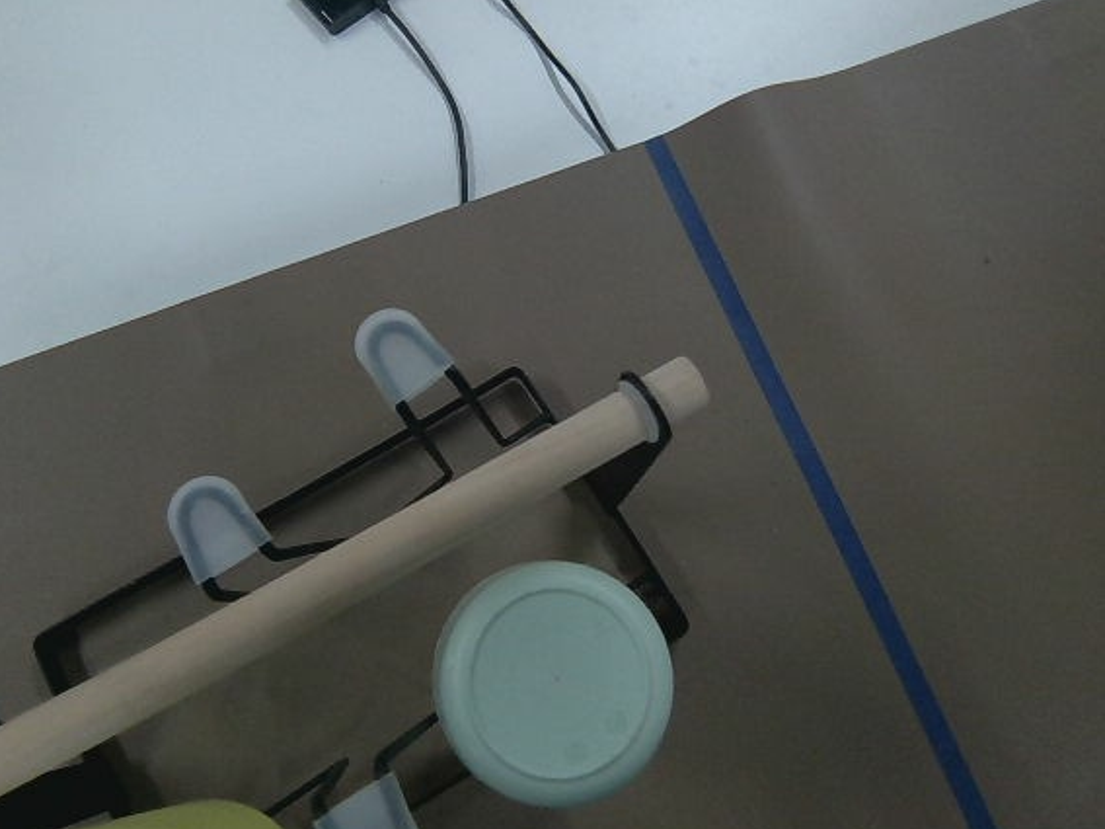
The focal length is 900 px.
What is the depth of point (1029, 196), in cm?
43.0
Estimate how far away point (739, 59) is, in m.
0.570
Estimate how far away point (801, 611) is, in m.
0.382
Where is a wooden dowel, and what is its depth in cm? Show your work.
Location: (244, 631)
Opposite edges: (253, 593), (281, 645)
Span in pixels = sqrt((281 - 253)**2 + (645 - 593)**2) = 59 px
Actual span ~ 1.3 cm
Depth = focal length * actual span / span in pixels = 900 * 1.3 / 59 = 19.8 cm
